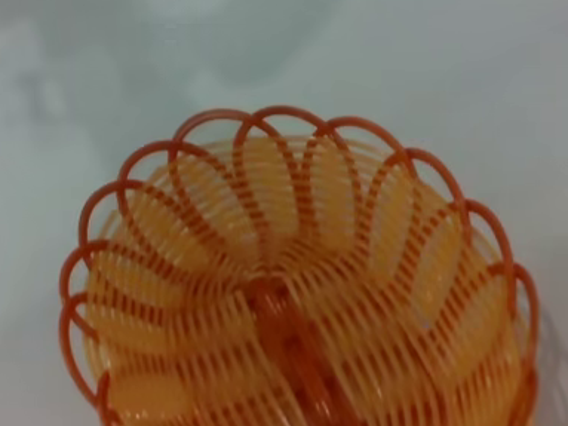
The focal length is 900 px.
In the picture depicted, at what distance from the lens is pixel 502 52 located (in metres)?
0.430

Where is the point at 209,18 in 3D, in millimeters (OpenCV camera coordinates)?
(-41, -107, 493)

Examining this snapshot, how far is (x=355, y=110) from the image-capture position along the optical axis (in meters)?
0.418

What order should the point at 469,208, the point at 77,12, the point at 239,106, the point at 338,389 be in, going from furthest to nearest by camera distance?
1. the point at 77,12
2. the point at 239,106
3. the point at 469,208
4. the point at 338,389

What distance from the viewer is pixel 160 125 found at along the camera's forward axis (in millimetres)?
435

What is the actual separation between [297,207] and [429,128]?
89mm

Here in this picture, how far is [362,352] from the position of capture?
30.5 centimetres

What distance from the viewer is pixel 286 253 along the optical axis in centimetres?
34.2

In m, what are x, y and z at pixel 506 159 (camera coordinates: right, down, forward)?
(0.093, -0.022, 0.380)

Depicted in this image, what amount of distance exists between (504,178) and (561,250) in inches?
1.71

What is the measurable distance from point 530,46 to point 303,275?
176 millimetres

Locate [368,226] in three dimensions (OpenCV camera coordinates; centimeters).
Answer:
(3.2, 0.5, 33.9)

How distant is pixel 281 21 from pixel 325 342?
0.223 meters

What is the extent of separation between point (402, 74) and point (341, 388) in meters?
0.187

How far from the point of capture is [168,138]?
42.7 cm

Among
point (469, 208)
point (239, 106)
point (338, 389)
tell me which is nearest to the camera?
point (338, 389)

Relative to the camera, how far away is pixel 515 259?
343 millimetres

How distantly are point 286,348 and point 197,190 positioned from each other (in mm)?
77

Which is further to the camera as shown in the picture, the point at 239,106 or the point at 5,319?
the point at 239,106

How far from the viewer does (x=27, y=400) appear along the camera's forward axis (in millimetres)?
333

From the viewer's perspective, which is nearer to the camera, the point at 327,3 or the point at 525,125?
the point at 525,125

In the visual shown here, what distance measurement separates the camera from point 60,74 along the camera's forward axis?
0.479 metres

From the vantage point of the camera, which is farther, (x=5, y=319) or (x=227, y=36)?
(x=227, y=36)
